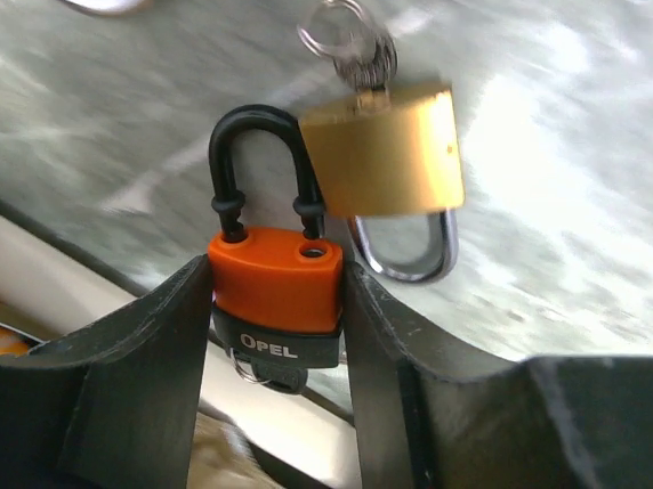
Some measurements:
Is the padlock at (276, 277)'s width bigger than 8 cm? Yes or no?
No.
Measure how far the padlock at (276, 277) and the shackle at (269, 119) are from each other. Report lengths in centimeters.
That's roughly 4.4 cm.
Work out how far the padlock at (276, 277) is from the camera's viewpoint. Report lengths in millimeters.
The camera is 128 mm from the padlock at (276, 277).
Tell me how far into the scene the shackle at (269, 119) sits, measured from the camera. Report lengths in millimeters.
Roughly 118 mm from the viewpoint.
